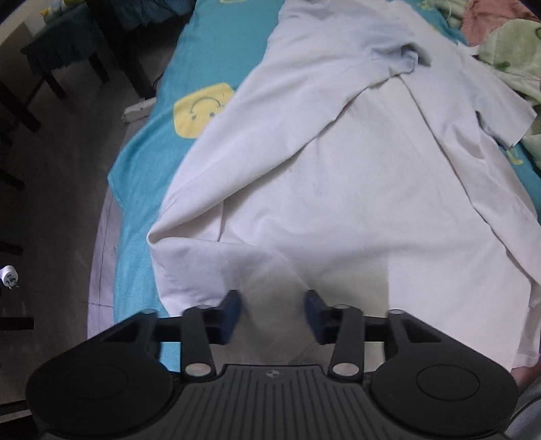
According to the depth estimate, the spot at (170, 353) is 17.7 cm from the camera.
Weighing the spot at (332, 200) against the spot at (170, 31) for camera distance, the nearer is the spot at (332, 200).
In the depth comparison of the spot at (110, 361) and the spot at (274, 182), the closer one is the spot at (110, 361).
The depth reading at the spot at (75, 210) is 66.0 cm.
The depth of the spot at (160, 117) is 23.4 cm.
